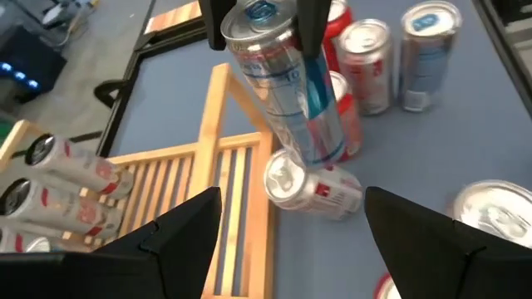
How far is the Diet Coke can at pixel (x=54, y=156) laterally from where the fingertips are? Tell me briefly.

32.2 centimetres left, approximately.

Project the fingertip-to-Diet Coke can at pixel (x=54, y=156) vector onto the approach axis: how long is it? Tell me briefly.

26.3 centimetres.

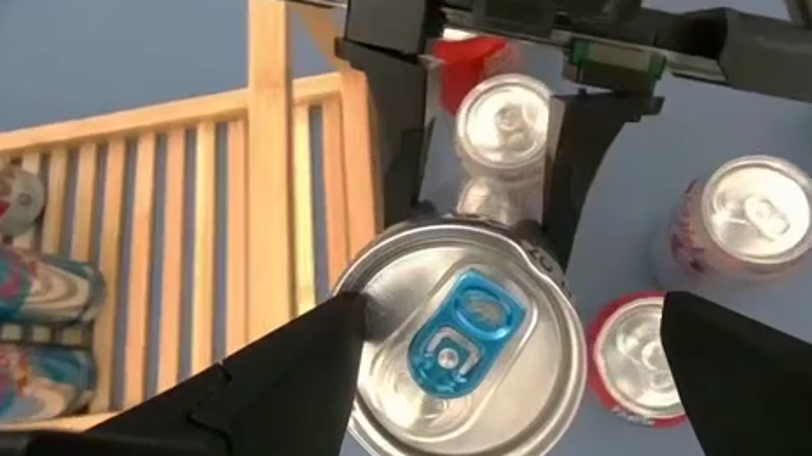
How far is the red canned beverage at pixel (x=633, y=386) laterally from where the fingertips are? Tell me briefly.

7.2 centimetres right, approximately.

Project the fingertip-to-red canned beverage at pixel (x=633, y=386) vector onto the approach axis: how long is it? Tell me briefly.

12.7 centimetres.

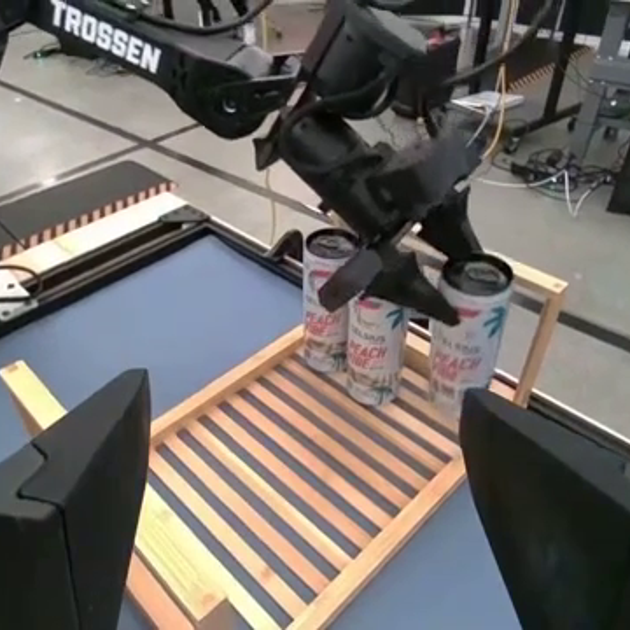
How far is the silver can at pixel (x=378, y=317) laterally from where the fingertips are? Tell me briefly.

8.8 centimetres right, approximately.

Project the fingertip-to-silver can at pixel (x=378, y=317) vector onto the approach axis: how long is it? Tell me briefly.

39.0 centimetres.

